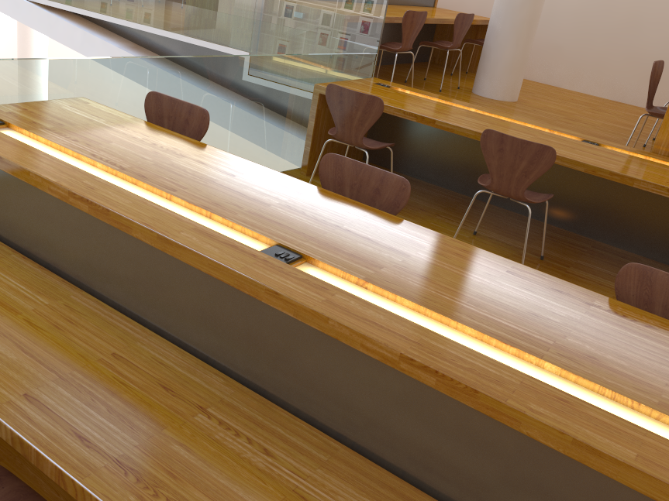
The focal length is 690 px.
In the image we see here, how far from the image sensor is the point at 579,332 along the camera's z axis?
5.84 feet

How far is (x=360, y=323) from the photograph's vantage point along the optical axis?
5.34 ft

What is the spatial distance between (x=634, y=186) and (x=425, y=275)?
6.49 feet

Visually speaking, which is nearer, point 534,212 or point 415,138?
point 534,212

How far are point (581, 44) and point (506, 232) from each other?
14.2ft

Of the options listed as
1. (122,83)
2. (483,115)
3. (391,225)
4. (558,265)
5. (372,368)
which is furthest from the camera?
(483,115)

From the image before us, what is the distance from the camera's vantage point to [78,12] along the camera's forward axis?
6114 millimetres

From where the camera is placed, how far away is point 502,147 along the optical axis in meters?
3.46

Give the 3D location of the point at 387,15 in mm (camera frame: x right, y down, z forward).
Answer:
(430, -1890, 5501)

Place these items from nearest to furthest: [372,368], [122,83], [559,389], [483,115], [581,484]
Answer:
[581,484] → [559,389] → [372,368] → [122,83] → [483,115]

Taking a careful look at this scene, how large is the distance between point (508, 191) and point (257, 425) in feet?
7.38

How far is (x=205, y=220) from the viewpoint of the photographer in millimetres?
2084

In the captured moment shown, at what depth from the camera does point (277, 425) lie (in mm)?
1724

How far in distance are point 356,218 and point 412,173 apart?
2740 mm

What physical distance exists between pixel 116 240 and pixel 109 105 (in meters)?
1.47

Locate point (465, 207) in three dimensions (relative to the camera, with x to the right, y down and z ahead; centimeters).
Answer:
(85, -28, 449)

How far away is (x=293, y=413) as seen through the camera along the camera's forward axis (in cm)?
179

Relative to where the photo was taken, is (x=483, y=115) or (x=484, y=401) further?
(x=483, y=115)

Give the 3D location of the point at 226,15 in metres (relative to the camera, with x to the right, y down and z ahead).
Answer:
(-0.85, -1.87, 5.38)

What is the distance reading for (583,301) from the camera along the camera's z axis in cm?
196

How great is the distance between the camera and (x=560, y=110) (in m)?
6.36

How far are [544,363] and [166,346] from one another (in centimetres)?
102

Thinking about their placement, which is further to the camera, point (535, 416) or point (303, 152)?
point (303, 152)
